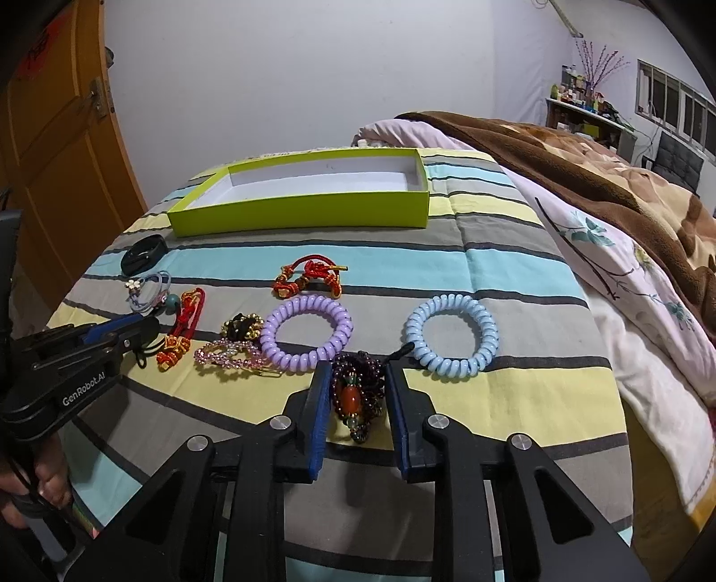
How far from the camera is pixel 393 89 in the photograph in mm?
1113

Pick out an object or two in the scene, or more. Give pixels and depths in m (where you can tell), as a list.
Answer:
- pink crystal clip (228, 354): 0.147 m
- brown blanket (604, 179)
- blue coil (452, 334): 0.149 m
- purple coil (307, 334): 0.160 m
- dark purple bead bracelet (358, 394)

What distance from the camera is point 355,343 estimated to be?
0.500 ft

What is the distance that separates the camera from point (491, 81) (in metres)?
1.179

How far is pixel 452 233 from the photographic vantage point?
0.219m

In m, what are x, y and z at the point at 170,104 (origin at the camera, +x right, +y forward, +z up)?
(-0.839, 0.791, 0.889)

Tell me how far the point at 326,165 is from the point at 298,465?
35.5 centimetres

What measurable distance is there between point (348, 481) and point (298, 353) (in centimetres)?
7.5

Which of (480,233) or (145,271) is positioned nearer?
(480,233)

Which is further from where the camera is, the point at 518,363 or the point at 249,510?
the point at 518,363

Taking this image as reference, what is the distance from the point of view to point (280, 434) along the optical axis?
72 millimetres

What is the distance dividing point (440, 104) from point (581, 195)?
1212mm

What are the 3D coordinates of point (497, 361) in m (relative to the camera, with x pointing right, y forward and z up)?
(0.076, 0.131, -0.032)

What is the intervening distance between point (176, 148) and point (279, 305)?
52.50 inches

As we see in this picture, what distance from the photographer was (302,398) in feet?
0.308

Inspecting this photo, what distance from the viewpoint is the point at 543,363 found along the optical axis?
12.5cm

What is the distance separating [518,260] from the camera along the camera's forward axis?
18.6cm

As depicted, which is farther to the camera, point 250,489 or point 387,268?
point 387,268
